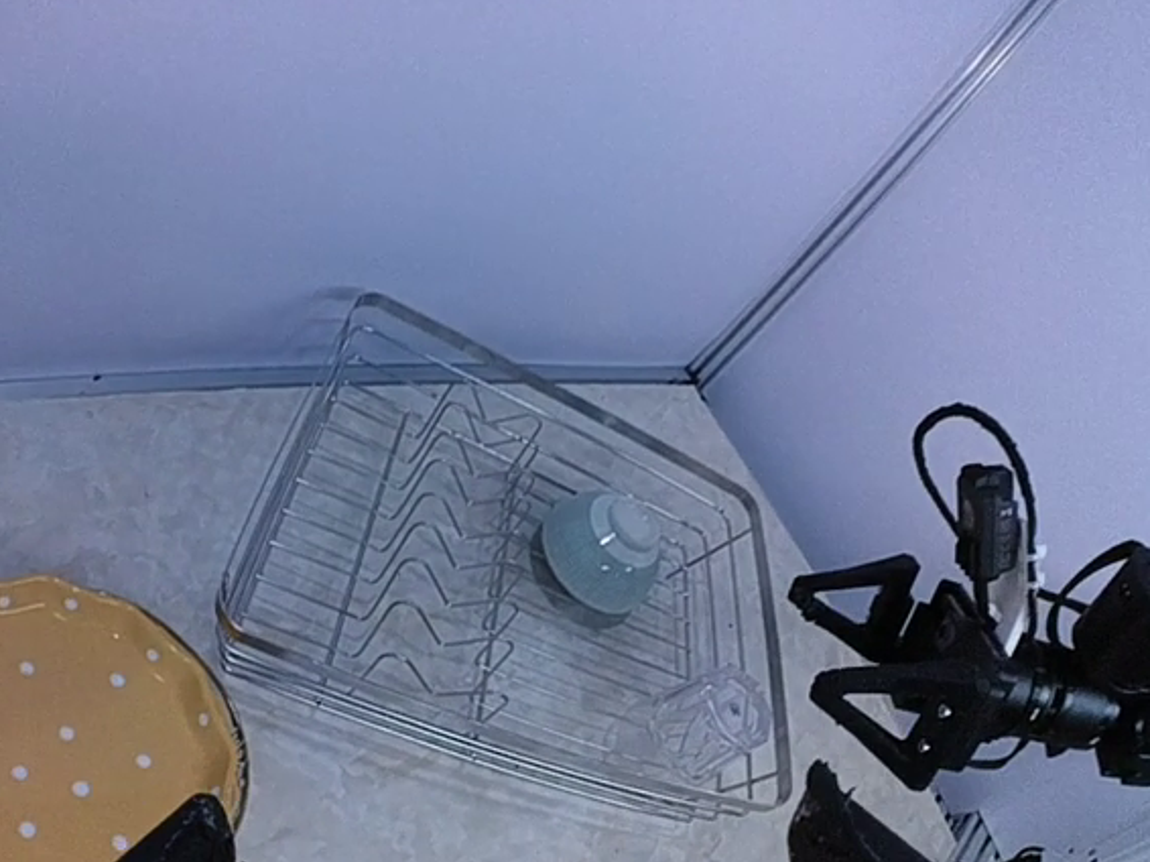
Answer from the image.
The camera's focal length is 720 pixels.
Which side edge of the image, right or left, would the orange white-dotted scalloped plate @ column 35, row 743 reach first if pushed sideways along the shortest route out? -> left
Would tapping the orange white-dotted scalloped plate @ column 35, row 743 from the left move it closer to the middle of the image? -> yes
